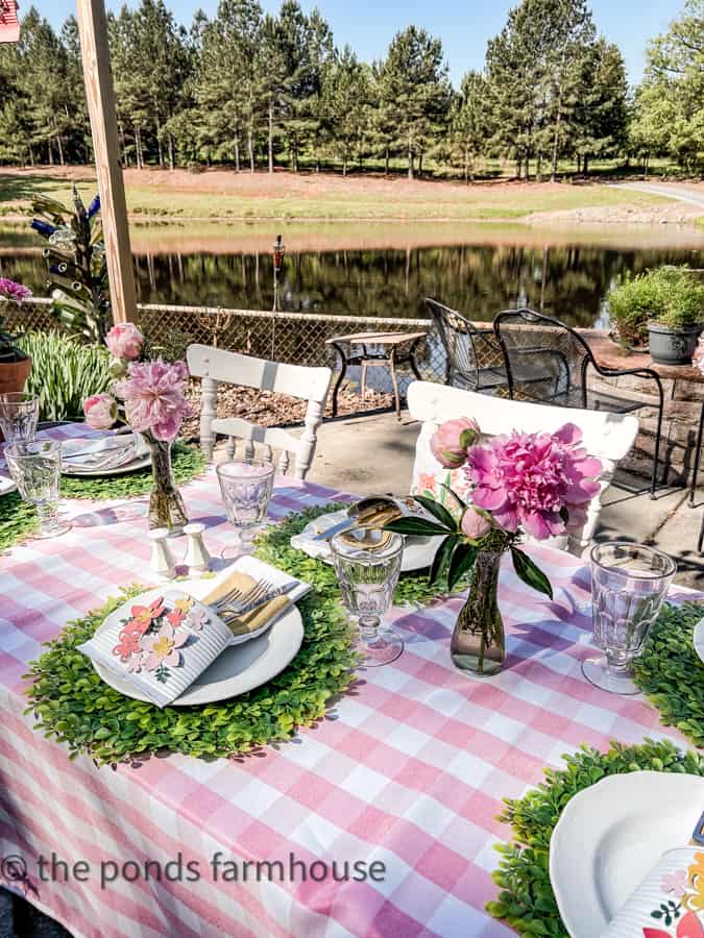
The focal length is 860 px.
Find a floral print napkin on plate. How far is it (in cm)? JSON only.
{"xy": [160, 644], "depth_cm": 102.7}
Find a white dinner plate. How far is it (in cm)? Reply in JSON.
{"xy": [231, 661], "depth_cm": 105.5}
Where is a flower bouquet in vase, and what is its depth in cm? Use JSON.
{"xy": [500, 521], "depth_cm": 94.7}
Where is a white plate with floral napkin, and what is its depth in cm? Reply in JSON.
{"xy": [192, 644], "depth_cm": 103.1}
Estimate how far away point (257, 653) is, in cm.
107.0
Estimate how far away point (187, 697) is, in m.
0.990
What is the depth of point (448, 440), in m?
0.976
